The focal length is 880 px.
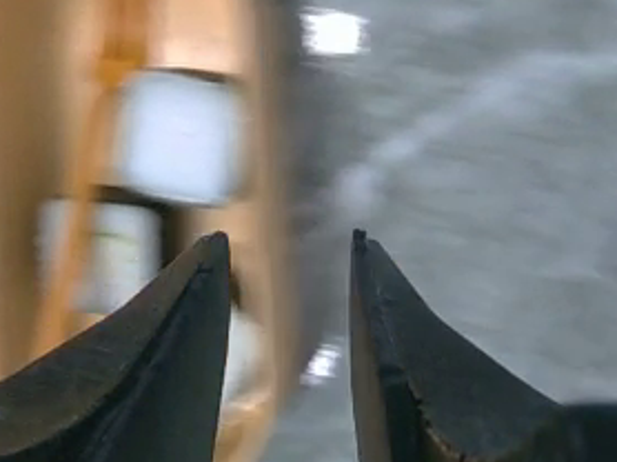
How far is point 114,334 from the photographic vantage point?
3.96 inches

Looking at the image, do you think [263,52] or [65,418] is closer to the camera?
[65,418]

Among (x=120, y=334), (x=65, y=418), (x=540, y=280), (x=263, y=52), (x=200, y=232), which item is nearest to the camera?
(x=65, y=418)

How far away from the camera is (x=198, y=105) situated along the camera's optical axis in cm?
28.0

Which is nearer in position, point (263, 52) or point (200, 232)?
point (263, 52)

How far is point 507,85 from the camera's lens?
28.6cm

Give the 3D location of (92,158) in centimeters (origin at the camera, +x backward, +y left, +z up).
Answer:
(-31.2, 7.7, 2.6)

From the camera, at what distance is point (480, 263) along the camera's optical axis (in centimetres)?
29.9

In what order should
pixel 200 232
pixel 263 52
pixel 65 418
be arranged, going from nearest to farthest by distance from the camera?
pixel 65 418, pixel 263 52, pixel 200 232

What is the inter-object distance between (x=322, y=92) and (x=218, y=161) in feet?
0.153

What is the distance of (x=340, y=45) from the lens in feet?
0.974

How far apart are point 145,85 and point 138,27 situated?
0.123 ft

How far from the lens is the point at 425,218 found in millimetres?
301

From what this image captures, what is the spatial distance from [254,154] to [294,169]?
0.133ft

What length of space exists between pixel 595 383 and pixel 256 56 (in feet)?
0.513

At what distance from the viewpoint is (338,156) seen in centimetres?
30.5

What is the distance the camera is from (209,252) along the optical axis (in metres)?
0.134

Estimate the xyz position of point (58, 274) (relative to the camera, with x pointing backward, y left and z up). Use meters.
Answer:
(-0.305, 0.086, -0.014)

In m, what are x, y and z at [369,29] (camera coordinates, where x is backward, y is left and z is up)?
(-0.293, -0.021, 0.069)

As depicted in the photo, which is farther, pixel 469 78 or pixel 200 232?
pixel 200 232

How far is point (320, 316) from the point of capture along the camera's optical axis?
31.8 cm

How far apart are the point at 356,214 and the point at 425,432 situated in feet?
0.775

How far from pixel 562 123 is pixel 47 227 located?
0.179 metres
